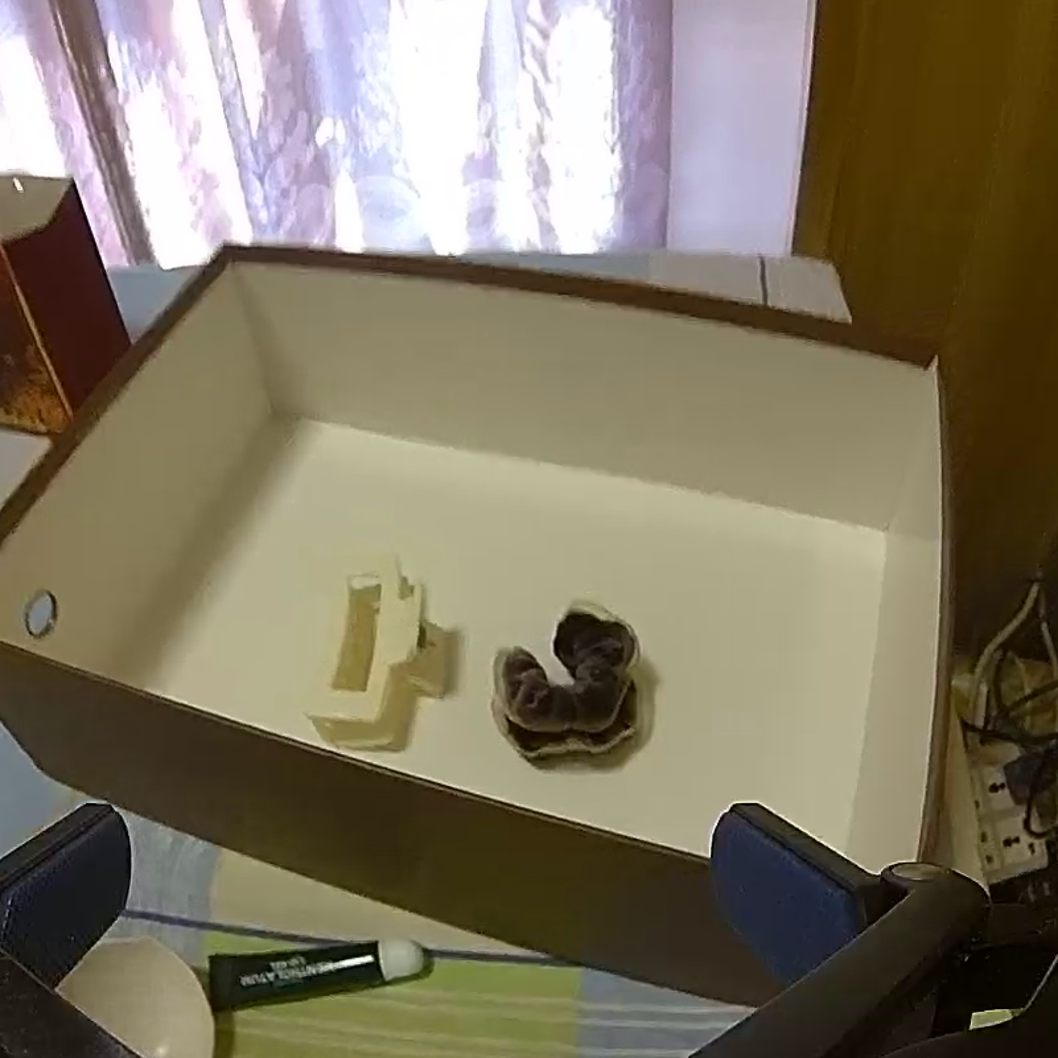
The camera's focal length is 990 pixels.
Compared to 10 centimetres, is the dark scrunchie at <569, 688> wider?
no
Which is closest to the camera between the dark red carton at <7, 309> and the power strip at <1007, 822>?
the dark red carton
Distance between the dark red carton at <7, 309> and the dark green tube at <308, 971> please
36.8 centimetres
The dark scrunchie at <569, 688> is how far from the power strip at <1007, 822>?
45.8 centimetres
